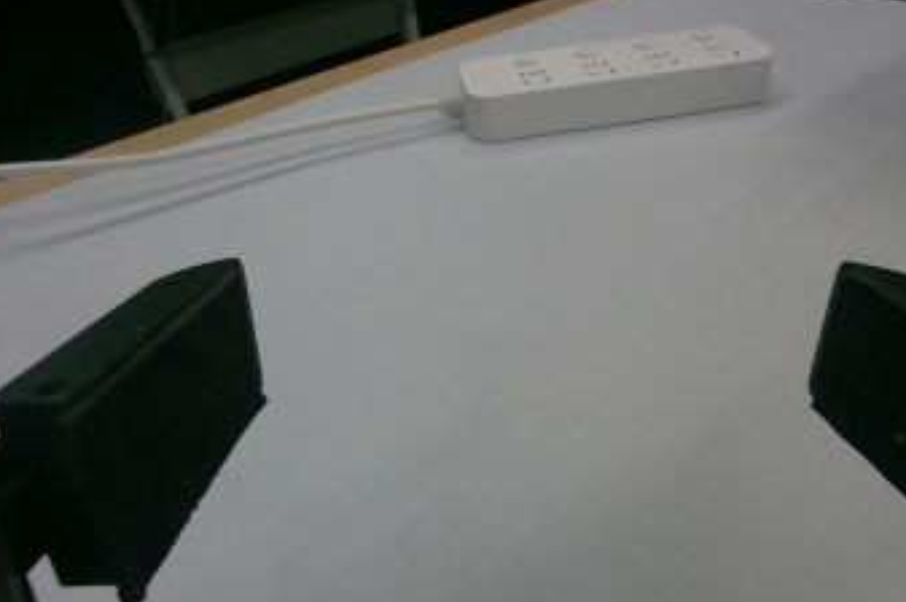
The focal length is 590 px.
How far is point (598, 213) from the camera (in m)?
0.313
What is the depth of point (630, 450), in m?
0.205
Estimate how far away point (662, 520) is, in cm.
18.4
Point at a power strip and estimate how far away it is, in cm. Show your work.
Position in the image: (678, 73)
Edges: (464, 103), (770, 59)
Span in the image = sqrt((770 - 464)^2 + (103 - 59)^2) = 309 px
Real span ≈ 19.7 cm
Depth = focal length * real span / span in the image = 590 * 19.7 / 309 = 37.6 cm
